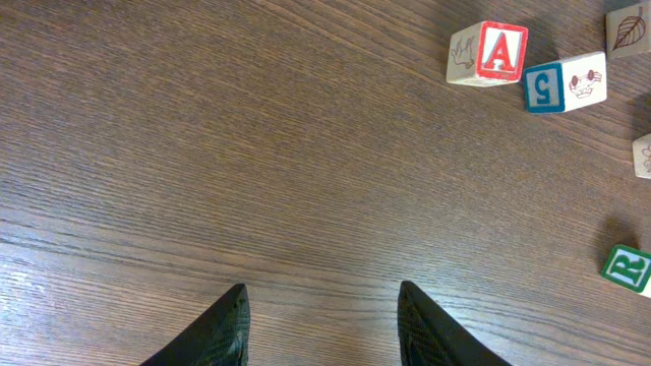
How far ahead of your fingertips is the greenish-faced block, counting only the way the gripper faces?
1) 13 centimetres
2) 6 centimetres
1)
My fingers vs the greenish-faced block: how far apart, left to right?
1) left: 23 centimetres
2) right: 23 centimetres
2)
